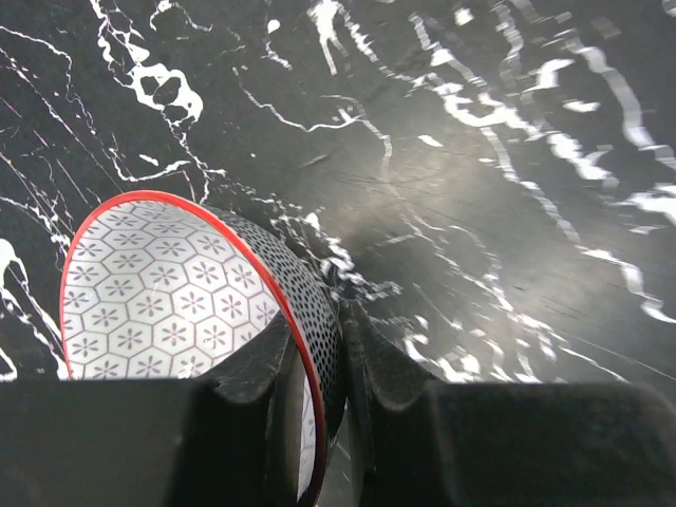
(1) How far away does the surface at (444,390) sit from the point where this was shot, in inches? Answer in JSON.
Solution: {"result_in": 1.3}
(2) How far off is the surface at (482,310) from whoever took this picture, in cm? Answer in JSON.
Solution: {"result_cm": 19.4}
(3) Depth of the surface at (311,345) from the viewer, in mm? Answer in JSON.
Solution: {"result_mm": 107}
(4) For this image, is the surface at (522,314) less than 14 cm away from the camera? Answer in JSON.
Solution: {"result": false}
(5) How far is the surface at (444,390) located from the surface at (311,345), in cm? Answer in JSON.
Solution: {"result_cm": 7.6}
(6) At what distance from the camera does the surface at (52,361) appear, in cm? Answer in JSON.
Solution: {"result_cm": 22.0}
